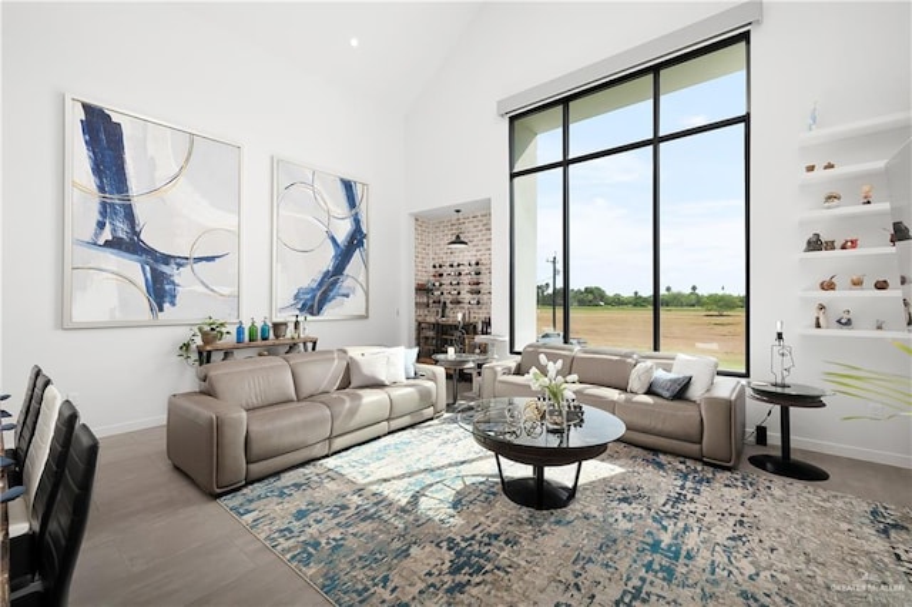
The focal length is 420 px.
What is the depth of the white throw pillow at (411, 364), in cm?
473.0
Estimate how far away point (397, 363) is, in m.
4.465
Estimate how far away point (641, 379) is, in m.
3.994
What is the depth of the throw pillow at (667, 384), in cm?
377.1
